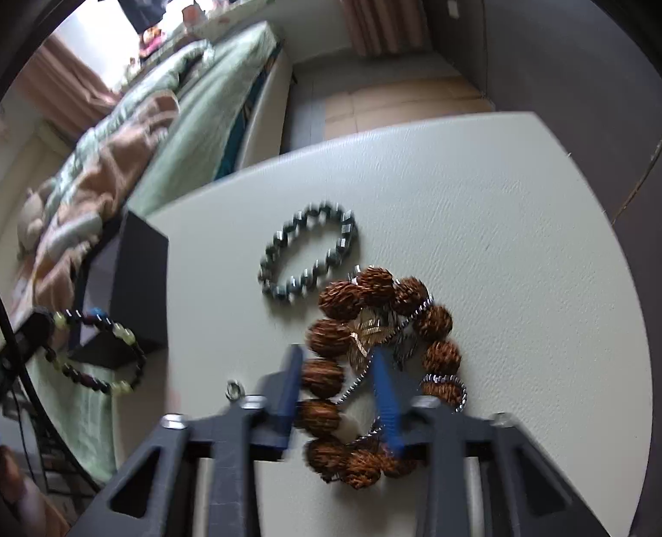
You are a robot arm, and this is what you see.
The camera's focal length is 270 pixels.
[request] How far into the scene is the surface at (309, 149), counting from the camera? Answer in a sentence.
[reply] From where the picture was taken, the surface at (309, 149) is about 21.1 cm away.
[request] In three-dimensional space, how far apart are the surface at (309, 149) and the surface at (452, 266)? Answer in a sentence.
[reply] The straight-line distance between the surface at (309, 149) and the surface at (452, 266) is 15.2 cm.
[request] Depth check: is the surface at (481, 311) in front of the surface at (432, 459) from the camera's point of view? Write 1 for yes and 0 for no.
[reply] 0
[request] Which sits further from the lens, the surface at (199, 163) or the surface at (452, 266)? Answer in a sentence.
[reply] Comparing the surface at (452, 266) with the surface at (199, 163), the object at greater depth is the surface at (199, 163).
